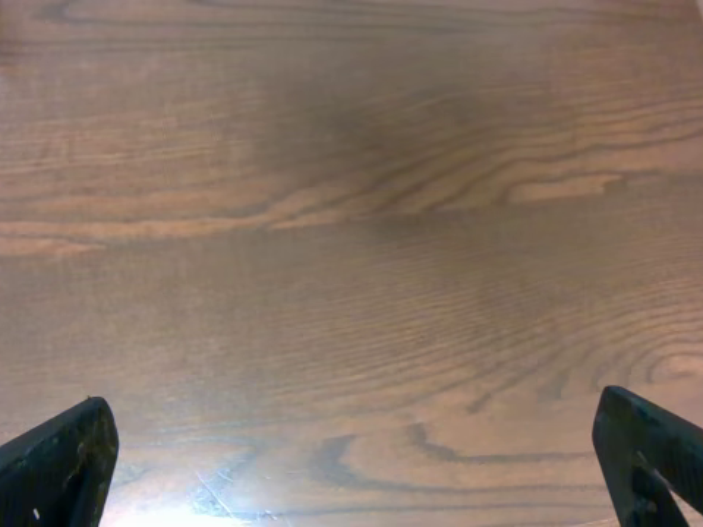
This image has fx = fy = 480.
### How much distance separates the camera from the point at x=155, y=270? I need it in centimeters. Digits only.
39.6

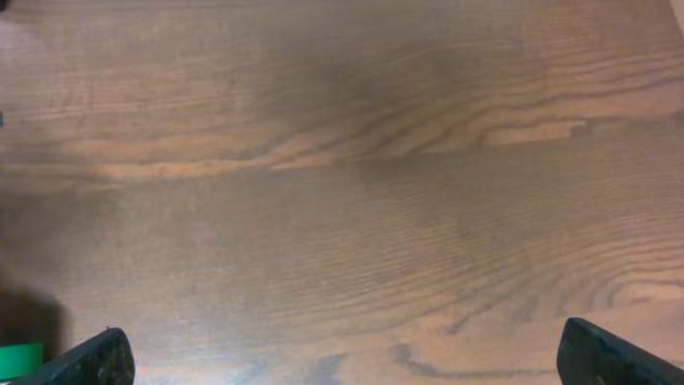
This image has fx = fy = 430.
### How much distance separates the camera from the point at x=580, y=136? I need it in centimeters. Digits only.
45.3

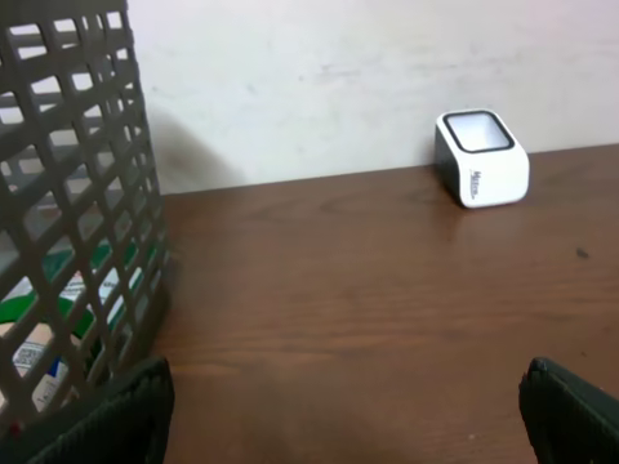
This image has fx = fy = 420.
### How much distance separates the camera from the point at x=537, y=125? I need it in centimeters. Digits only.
61.1

